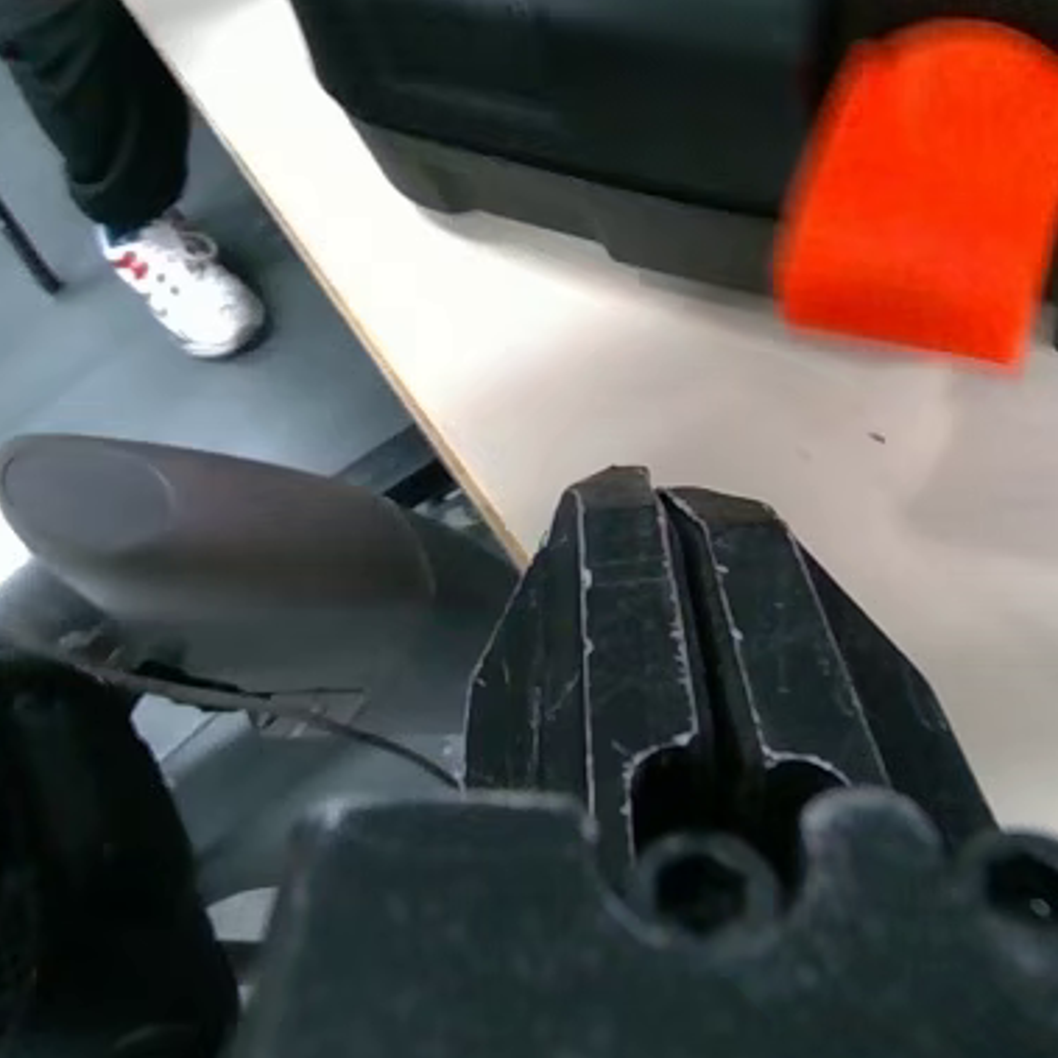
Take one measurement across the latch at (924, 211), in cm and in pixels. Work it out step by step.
Actual size ≈ 4.1 cm
Opposite edges: (887, 344), (980, 19)
Apparent size = √((980 − 887)² + (344 − 19)²) = 338 px
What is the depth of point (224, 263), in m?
1.295
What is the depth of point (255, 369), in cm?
120.5
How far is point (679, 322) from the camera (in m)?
0.200
